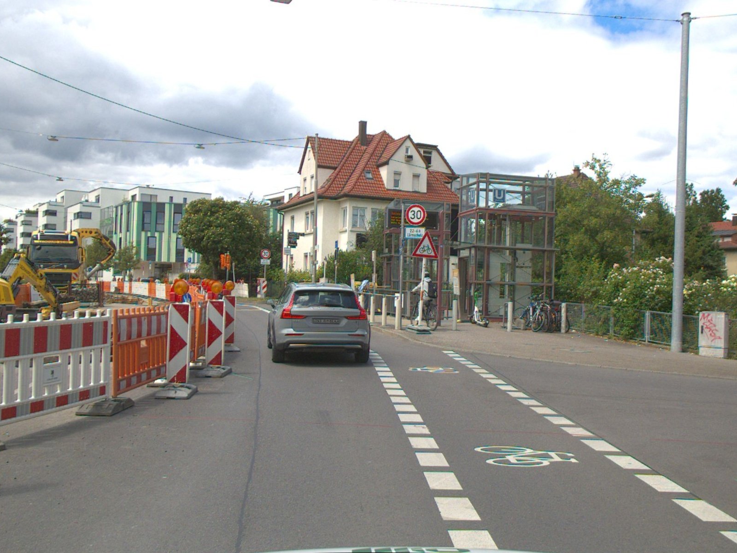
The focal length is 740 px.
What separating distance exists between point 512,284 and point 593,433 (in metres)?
18.8

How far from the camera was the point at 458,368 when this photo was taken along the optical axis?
13.7 meters

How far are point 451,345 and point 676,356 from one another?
5382 millimetres

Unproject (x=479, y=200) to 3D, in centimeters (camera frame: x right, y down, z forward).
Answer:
(384, -251, 2576)

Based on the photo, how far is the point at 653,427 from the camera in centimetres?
842

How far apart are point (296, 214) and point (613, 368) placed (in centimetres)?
4812

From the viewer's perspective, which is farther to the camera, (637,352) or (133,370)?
(637,352)

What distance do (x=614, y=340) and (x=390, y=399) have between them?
13.5 m

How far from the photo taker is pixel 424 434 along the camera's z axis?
7.57 metres

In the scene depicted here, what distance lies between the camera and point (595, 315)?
24.1 m

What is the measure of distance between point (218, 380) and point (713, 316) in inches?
516

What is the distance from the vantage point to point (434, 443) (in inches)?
280

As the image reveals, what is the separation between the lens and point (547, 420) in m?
8.61

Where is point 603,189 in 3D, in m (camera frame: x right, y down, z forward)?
(12.69, -4.46, 40.06)

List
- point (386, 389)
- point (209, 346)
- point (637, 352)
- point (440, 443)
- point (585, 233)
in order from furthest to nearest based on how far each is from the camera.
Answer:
point (585, 233)
point (637, 352)
point (209, 346)
point (386, 389)
point (440, 443)

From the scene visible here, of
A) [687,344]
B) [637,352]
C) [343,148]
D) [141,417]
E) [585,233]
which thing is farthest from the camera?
[343,148]

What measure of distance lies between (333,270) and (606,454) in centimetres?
3856

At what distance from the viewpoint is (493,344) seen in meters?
18.7

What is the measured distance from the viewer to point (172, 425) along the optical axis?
7.80 m

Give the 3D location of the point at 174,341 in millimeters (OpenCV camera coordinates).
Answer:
(-2572, 817, 9882)

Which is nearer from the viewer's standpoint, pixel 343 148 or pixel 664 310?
pixel 664 310

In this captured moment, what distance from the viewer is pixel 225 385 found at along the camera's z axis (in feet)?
35.2

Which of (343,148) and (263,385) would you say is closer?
(263,385)
